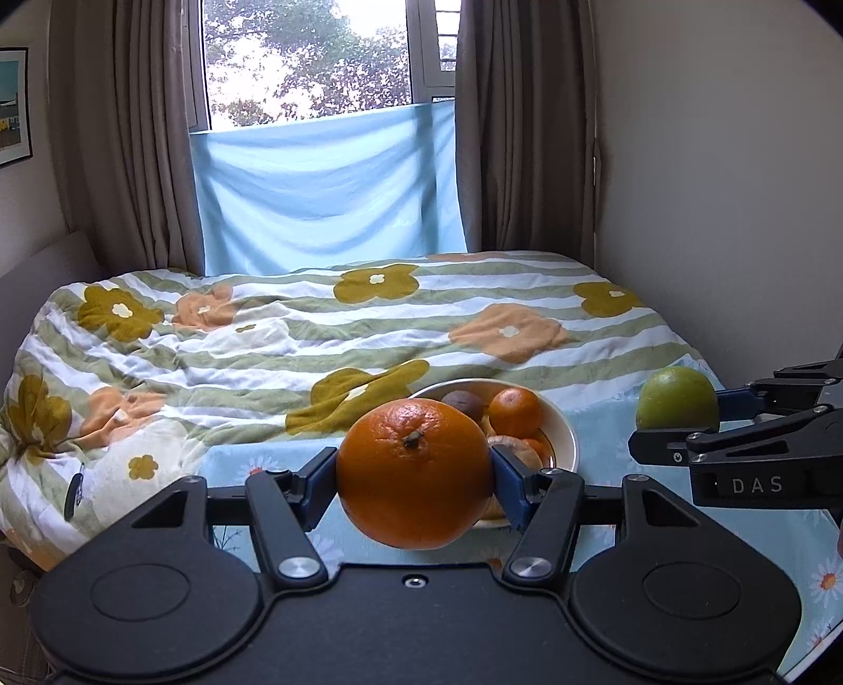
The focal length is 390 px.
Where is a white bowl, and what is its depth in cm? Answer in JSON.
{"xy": [557, 429], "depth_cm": 39.0}
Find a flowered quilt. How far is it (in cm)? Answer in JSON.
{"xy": [138, 372], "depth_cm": 86.8}
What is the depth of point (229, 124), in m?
1.245
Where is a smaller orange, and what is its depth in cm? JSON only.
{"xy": [516, 408], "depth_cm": 38.8}
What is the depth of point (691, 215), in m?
0.856
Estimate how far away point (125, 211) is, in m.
1.130
